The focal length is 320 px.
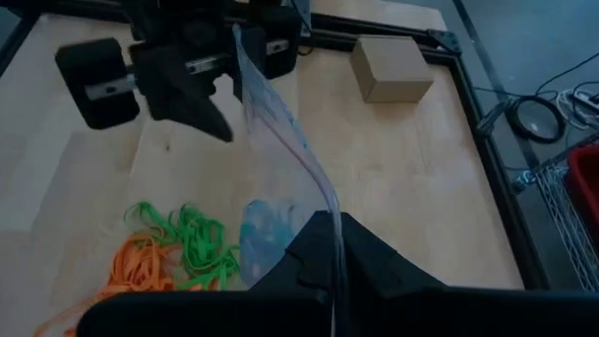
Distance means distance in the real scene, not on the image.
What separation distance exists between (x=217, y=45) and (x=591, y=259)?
4.436ft

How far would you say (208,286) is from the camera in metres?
0.34

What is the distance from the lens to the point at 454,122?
1.817 ft

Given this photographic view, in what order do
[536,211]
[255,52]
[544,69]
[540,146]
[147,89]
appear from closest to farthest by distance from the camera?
[147,89] < [255,52] < [536,211] < [540,146] < [544,69]

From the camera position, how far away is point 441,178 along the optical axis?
0.49 m

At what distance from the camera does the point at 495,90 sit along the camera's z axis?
6.212ft

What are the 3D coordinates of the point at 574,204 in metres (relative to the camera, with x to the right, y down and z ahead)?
(0.957, 0.125, 1.095)

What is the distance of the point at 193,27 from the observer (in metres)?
0.25

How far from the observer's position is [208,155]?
436 mm

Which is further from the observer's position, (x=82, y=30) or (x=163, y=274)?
(x=82, y=30)

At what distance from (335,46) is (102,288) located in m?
0.52

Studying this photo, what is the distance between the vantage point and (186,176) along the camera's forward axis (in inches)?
16.26

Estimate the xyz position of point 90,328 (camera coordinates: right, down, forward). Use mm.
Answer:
(-24, 19, 37)

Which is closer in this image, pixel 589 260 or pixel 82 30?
pixel 82 30

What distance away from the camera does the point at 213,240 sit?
0.37 meters

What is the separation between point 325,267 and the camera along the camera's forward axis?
0.07 m

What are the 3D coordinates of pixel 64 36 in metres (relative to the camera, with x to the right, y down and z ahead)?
(-0.373, -0.208, 0.501)

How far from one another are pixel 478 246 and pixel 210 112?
405mm

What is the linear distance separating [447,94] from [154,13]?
51.8 cm

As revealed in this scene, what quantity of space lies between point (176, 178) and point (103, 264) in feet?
0.41

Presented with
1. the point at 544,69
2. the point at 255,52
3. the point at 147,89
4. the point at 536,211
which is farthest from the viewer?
the point at 544,69

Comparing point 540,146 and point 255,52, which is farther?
point 540,146

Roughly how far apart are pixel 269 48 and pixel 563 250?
55.72 inches
